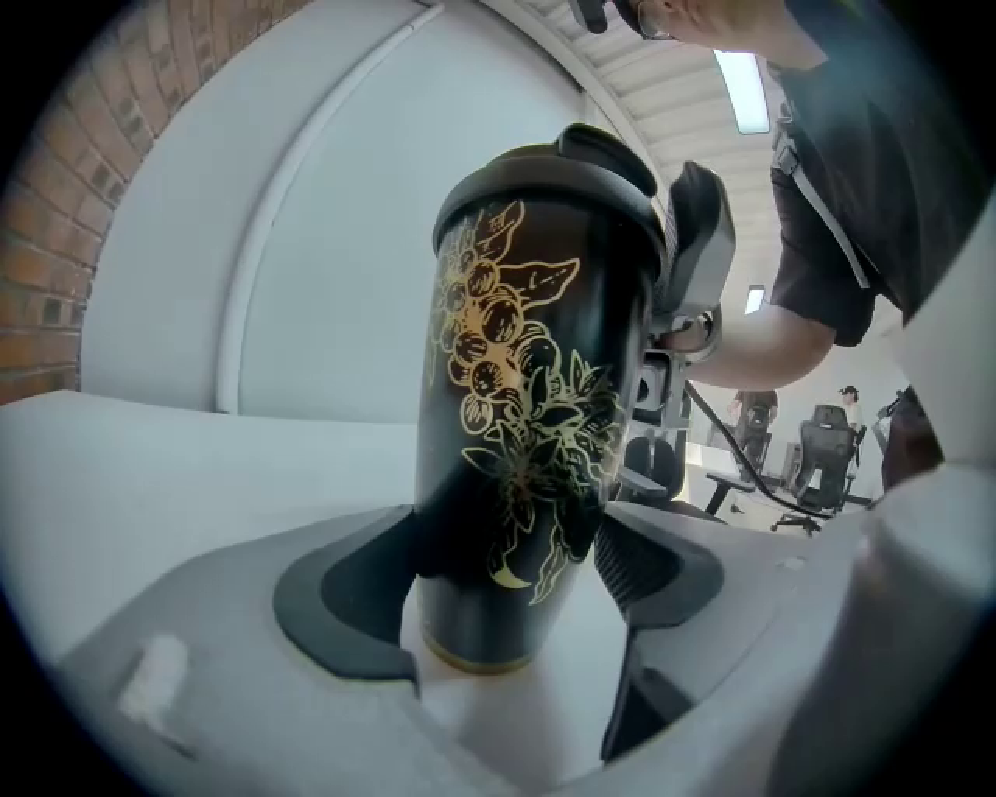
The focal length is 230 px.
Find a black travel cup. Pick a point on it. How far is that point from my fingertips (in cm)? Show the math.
Where the fingertips would meet: pixel (516, 502), depth ≈ 11.0 cm
Black travel cup: pixel (548, 242), depth ≈ 6.4 cm
Ahead = object depth − fingertip depth = 6.4 − 11.0 = -4.6 cm
Right of the fingertips ≈ 0.7 cm
Down from the fingertips ≈ -10.0 cm
Distance = √(ahead² + right² + down²) = √((-4.6)² + 0.7² + (-10.0)²) = 11.0 cm
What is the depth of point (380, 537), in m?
0.07
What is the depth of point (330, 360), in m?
0.41
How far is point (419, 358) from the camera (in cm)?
53.3
